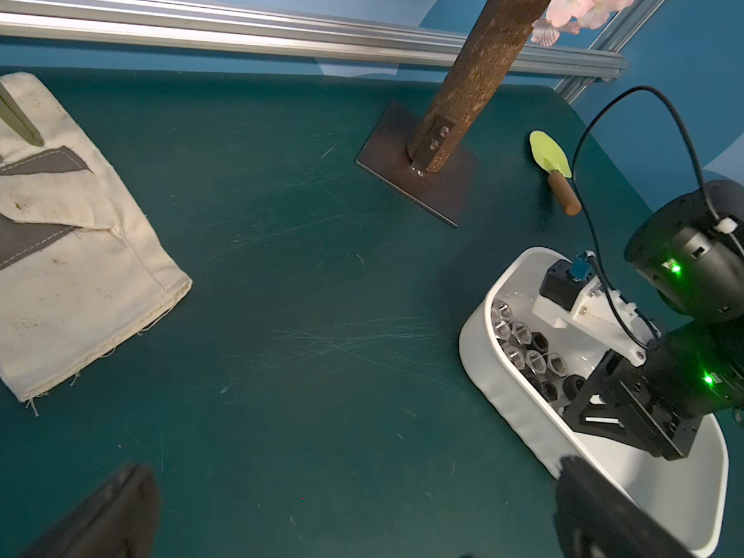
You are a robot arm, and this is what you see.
How much farther forward along the gripper's pointing direction is the white storage box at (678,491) than the fingertips?
1: 8.4cm
2: 16.4cm
2
how much do we shift the wrist sideways to center the fingers on the glove
1: right: 24.3cm
2: left: 24.3cm
2
How much lateral travel brings the tool tip in line with the white storage box?
1: left: 29.2cm
2: right: 29.2cm
2
Along the gripper's forward direction, how far do the fingertips have left to the glove?
1: 80.7cm
2: 51.1cm
3: 20.5cm
4: 32.4cm
3
